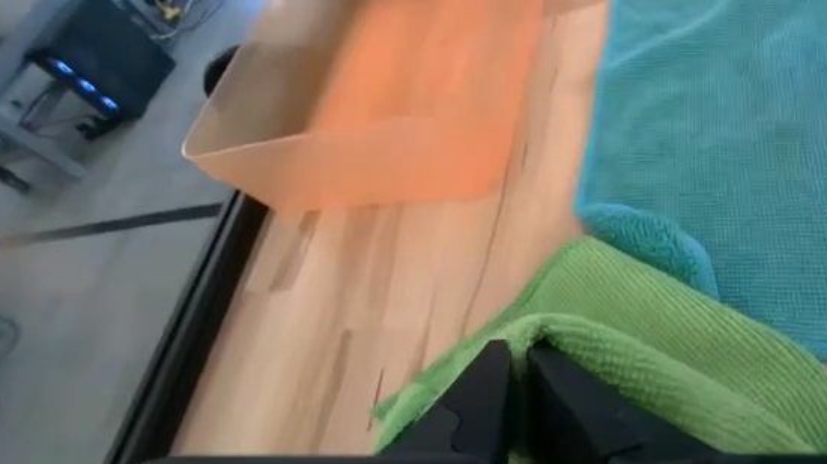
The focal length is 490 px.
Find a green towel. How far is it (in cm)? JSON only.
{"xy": [684, 338], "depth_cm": 16.1}
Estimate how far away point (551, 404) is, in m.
0.080
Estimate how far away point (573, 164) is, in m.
0.244
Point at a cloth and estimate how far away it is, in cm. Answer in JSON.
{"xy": [766, 158], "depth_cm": 20.2}
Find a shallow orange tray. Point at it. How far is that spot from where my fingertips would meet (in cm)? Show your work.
Where the fingertips would meet: at (512, 360), depth: about 11.0 cm
Shallow orange tray: at (340, 144), depth: about 23.8 cm
Forward = object depth - fingertip depth = 23.8 - 11.0 = 12.8 cm
Right of the fingertips: about -7.2 cm
Down from the fingertips: about -8.3 cm
Total distance = sqrt(forward^2 + right^2 + down^2) = sqrt(12.8^2 + (-7.2)^2 + (-8.3)^2) = 16.9 cm
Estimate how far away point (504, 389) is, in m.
0.079
